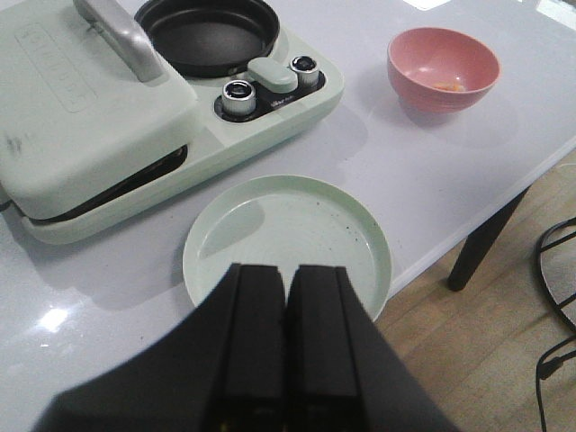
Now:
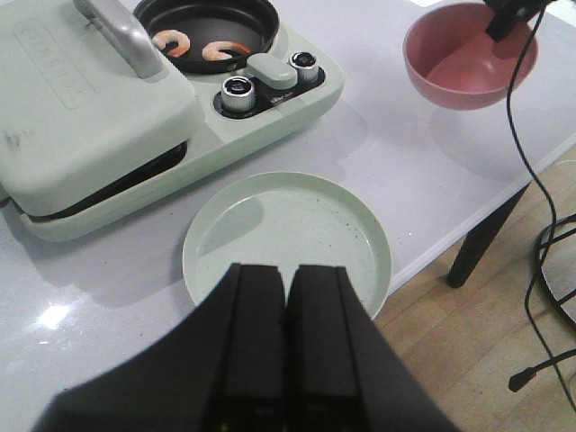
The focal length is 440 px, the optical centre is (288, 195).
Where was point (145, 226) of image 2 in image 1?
[146, 229]
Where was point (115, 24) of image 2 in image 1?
[116, 29]
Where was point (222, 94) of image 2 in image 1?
[223, 97]
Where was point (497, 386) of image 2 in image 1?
[497, 390]
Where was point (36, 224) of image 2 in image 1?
[37, 227]
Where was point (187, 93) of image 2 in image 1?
[188, 96]
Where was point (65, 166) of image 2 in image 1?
[66, 170]
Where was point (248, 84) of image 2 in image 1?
[249, 87]
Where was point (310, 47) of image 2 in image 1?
[311, 51]
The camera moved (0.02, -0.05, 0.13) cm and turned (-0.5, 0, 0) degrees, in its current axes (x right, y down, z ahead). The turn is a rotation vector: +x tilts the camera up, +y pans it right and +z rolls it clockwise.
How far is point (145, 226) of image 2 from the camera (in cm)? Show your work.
Same point in image 1: (146, 229)
Lens distortion: small
Without the rotation = (146, 229) rotated by (0.5, 0, 0) degrees = (146, 225)
Shift in x = 146 − 145 = 1 px, too small to triangulate
Estimated depth ≈ 41.9 cm
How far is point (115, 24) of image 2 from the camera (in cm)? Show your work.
Same point in image 1: (116, 29)
Lens distortion: small
Without the rotation = (116, 29) rotated by (0.5, 0, 0) degrees = (115, 25)
Shift in y = 25 − 24 = 1 px, too small to triangulate
Estimated depth ≈ 35.6 cm
